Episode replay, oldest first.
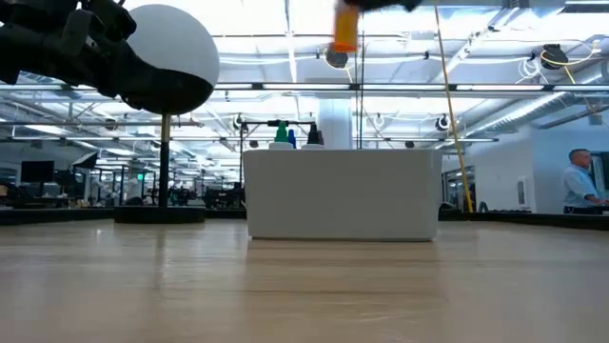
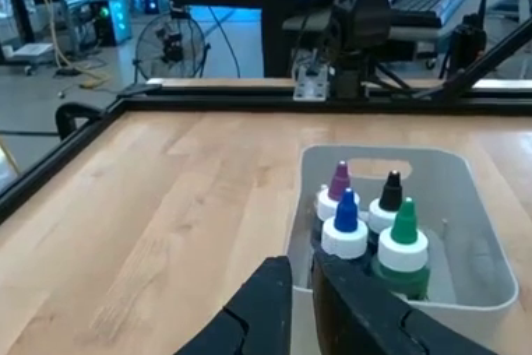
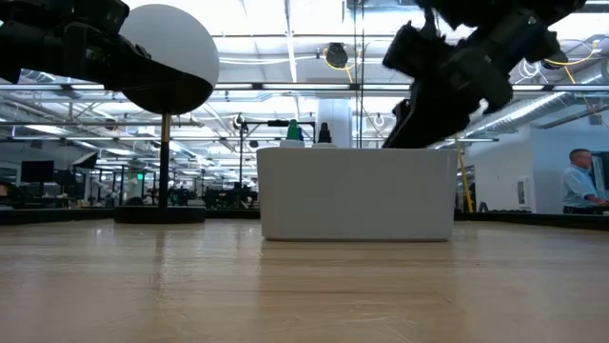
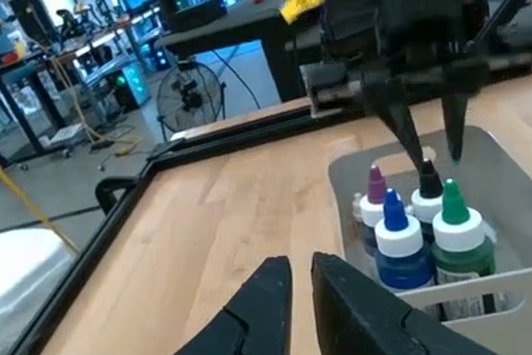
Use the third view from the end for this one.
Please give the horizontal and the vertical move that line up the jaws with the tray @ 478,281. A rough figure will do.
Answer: 14 cm to the right, then 11 cm down
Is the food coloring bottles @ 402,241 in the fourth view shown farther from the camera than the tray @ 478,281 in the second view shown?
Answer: No
